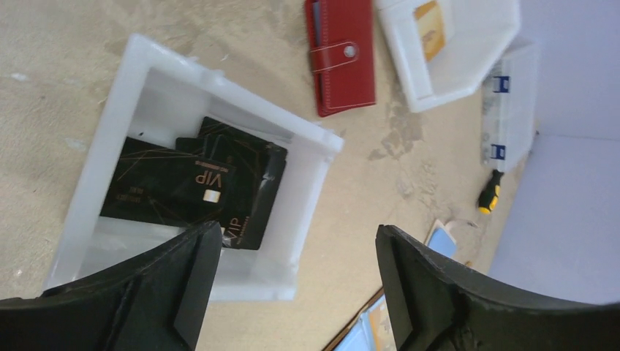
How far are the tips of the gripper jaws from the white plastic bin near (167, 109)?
Roughly 13.3cm.
